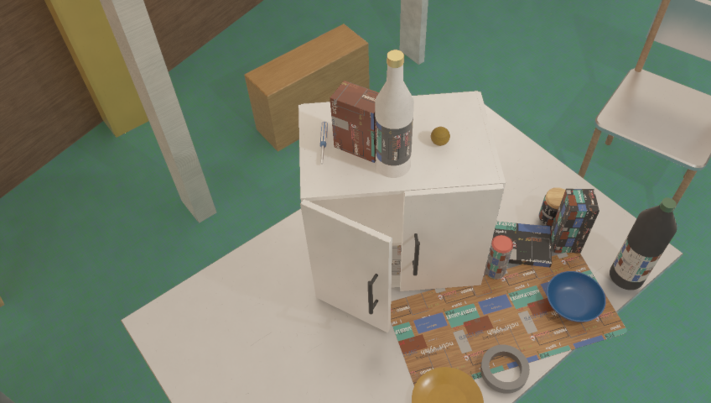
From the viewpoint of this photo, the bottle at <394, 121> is 4.0 ft away.
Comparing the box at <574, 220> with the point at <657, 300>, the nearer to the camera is the box at <574, 220>.
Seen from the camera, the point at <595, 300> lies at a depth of 5.3 ft.
